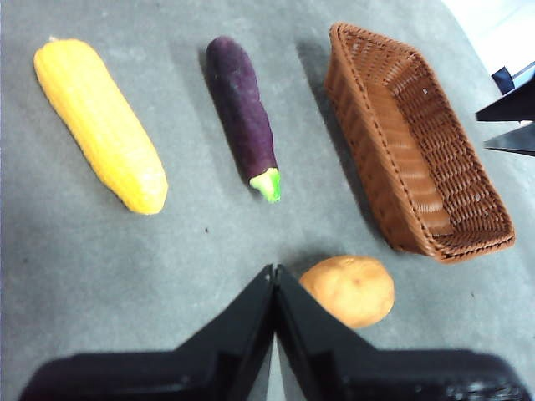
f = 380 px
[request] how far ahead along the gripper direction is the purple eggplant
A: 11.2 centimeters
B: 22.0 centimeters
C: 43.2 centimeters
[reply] B: 22.0 centimeters
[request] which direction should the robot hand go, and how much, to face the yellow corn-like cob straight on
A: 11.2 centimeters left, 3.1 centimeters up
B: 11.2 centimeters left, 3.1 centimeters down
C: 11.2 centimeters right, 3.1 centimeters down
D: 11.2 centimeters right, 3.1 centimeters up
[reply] A: 11.2 centimeters left, 3.1 centimeters up
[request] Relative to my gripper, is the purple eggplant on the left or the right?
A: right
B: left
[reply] B: left
